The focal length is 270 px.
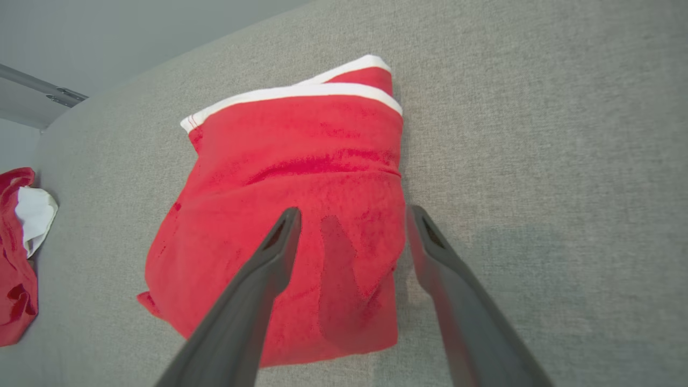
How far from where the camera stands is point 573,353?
124 millimetres

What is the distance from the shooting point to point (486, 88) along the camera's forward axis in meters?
0.16

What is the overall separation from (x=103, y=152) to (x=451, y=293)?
42.2cm

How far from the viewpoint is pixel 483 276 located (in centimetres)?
14.3

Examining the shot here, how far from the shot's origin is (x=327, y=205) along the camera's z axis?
136mm

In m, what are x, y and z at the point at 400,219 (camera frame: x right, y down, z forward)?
(0.030, 0.014, 0.143)

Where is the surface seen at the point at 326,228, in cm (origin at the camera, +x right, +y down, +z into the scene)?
(-0.9, 1.8, 13.4)

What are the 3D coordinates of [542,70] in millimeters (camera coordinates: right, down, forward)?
(115, -72, 152)

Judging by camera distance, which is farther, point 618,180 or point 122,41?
point 122,41

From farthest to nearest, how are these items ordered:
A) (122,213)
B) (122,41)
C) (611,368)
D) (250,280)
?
(122,41) → (122,213) → (611,368) → (250,280)

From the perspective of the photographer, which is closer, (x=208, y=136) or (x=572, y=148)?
(x=572, y=148)

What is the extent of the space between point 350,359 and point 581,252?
139mm

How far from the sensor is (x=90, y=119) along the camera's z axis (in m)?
0.37

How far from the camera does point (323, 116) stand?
15.3cm

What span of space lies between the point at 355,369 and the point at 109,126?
16.03 inches

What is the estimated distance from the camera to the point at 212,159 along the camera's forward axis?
16.2 cm

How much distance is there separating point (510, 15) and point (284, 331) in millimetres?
228

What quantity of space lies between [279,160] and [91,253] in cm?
29.9

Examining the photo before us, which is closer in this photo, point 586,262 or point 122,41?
point 586,262

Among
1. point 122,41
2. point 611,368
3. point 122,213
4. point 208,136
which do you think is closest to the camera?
point 611,368

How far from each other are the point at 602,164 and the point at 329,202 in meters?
0.14

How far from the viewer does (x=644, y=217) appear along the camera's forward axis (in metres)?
0.12

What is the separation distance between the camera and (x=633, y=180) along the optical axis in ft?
0.42
